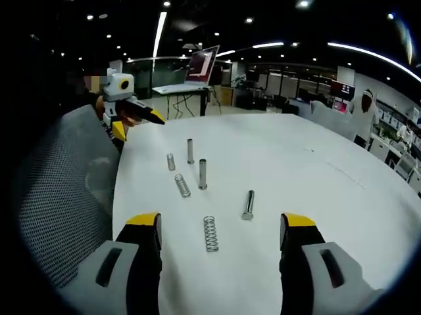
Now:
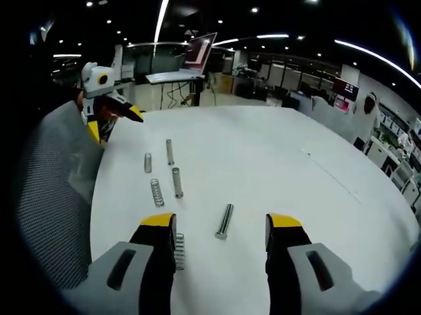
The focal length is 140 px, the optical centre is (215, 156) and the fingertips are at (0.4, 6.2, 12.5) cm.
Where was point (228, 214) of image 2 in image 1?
[250, 198]
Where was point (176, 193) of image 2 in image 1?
[200, 186]
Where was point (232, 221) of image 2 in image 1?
[255, 205]
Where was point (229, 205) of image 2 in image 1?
[251, 191]
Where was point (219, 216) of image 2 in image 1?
[242, 200]
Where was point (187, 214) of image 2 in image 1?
[213, 202]
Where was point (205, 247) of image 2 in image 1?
[232, 228]
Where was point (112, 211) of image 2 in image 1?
[137, 205]
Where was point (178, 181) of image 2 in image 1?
[204, 173]
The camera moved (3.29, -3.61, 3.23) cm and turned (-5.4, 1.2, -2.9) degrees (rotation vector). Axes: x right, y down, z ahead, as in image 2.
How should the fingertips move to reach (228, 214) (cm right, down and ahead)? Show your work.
In image 1: (250, 198)
Lens distortion: small
Without the rotation = (250, 198) rotated by (5.4, -1.2, 2.9) degrees = (244, 185)
Disparity in y = 185 − 214 = -29 px
Pixels from centre = 185 − 156 = 29 px
Depth = (focal length × move down − pixels from centre × move ahead) / disparity = (140 × (-3.61) − 29 × 3.23) / (-29) = (-505.4 − 93.67) / (-29) = -599.07 / (-29) = 20.7 cm
Right of the camera ≈ 2.0 cm
Down from the camera ≈ 9.2 cm
From the fingertips = (right, down, depth) − fingertips = (2.0, 9.2, 20.7) − (0.4, 6.2, 12.5) = (1.6, 3.0, 8.2) cm
Between the fingers? no
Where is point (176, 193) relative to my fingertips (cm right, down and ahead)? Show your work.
In image 1: (200, 186)
Lens distortion: too large to triangulate
Depth ≈ 21.8 cm
Right of the camera ≈ -6.5 cm
Down from the camera ≈ 6.2 cm
From the fingertips = (right, down, depth) − fingertips = (-6.5, 6.2, 21.8) − (0.4, 6.2, 12.5) = (-6.9, 0.0, 9.3) cm
Between the fingers? no
